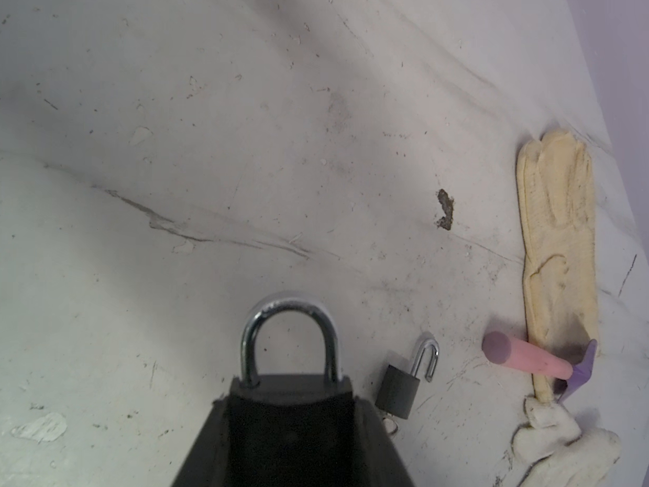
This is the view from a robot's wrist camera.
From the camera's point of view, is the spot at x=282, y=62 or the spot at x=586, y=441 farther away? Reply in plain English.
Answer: Seen from the camera, of the spot at x=586, y=441 and the spot at x=282, y=62 the further one is the spot at x=586, y=441.
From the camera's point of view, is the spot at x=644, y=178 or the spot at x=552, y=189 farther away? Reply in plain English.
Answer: Seen from the camera, of the spot at x=552, y=189 and the spot at x=644, y=178 the further one is the spot at x=644, y=178.
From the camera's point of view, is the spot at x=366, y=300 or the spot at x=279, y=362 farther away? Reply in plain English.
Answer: Seen from the camera, of the spot at x=279, y=362 and the spot at x=366, y=300 the further one is the spot at x=366, y=300.
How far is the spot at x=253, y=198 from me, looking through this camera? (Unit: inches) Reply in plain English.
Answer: From the lens, the spot at x=253, y=198 is about 7.8 in away.
